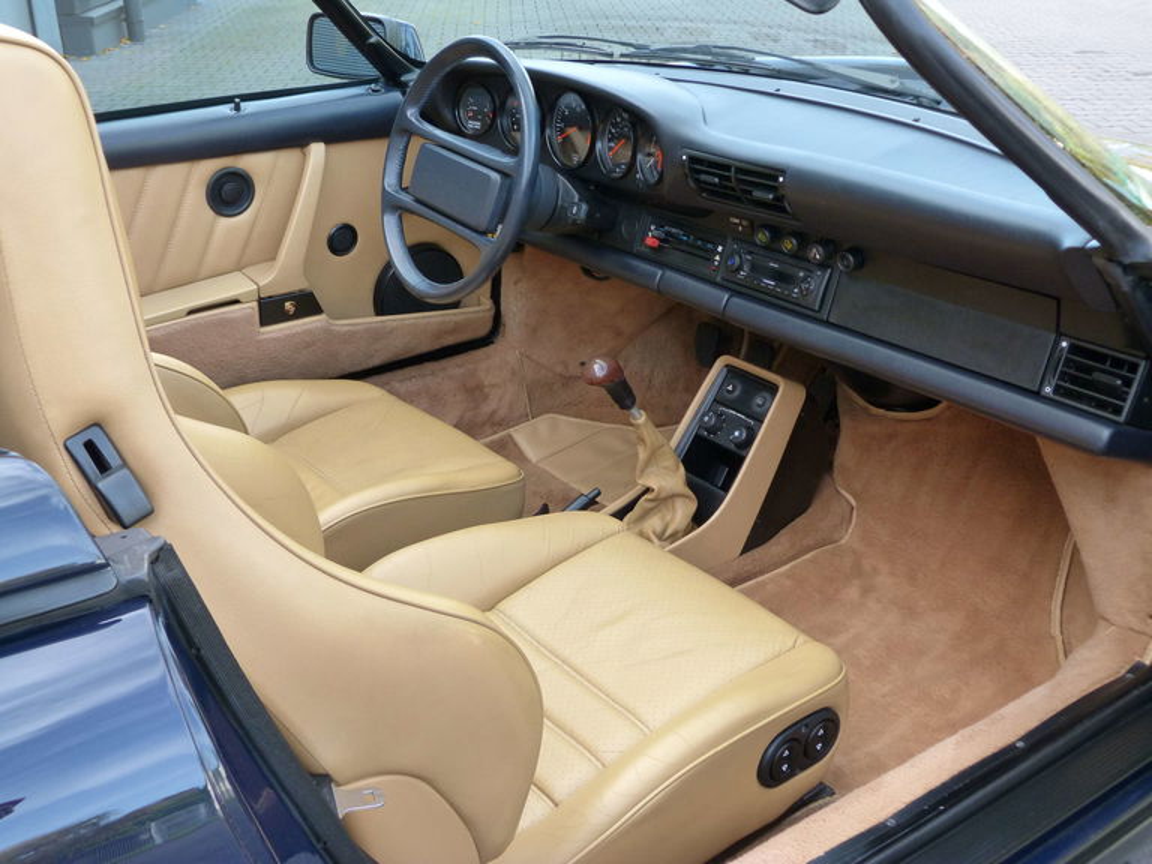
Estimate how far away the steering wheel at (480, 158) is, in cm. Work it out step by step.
Endpoints: (490, 37), (431, 304)
Real size ≈ 40.1 cm
Size in pixels = √((490 - 431)² + (304 - 37)²) = 273 px
Focal length ≈ 1300 px
Distance = focal length × real size / size in pixels = 1300 × 40.1 / 273 = 191.0 cm
